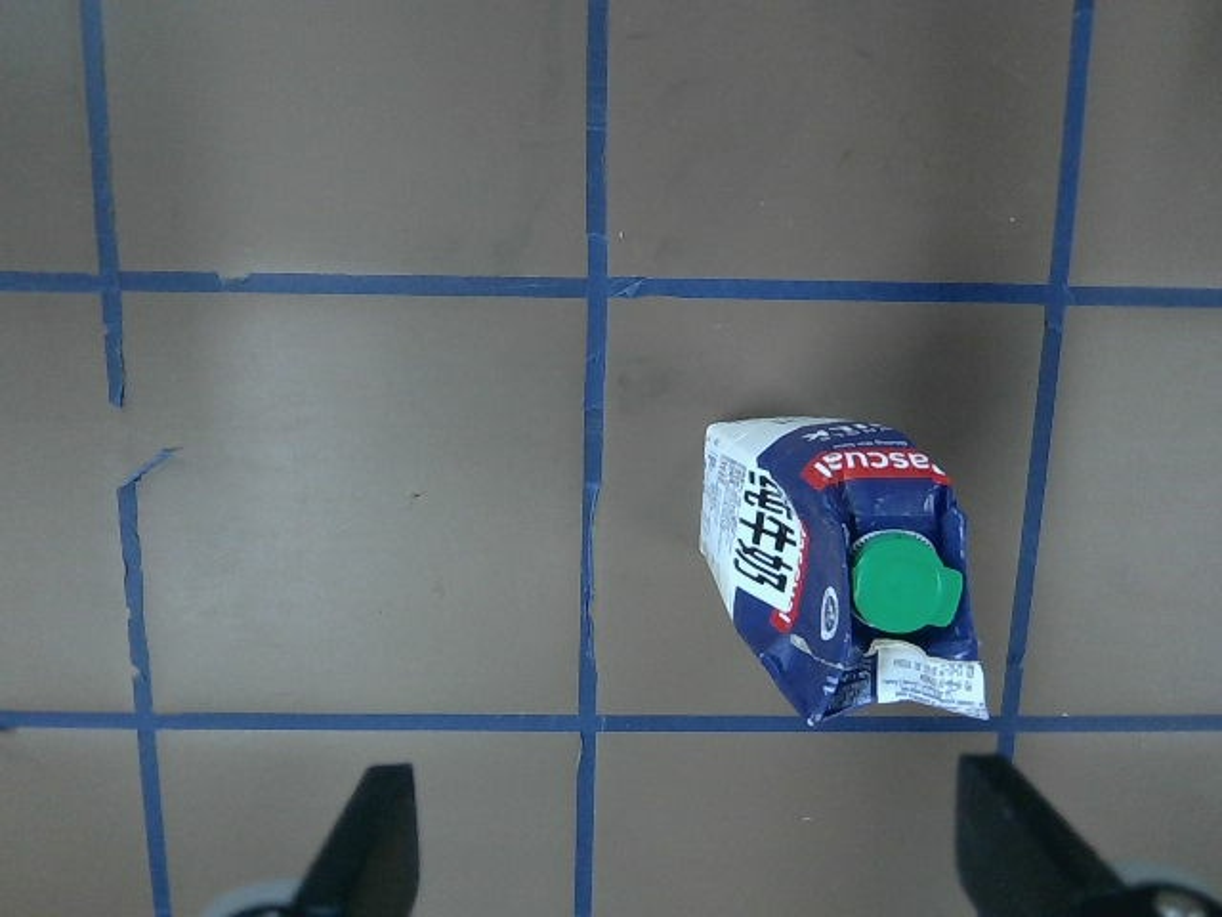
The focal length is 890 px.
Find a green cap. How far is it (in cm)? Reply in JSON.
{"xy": [905, 593], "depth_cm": 28.3}
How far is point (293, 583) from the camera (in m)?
0.476
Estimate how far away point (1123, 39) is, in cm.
43.4
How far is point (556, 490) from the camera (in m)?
0.470
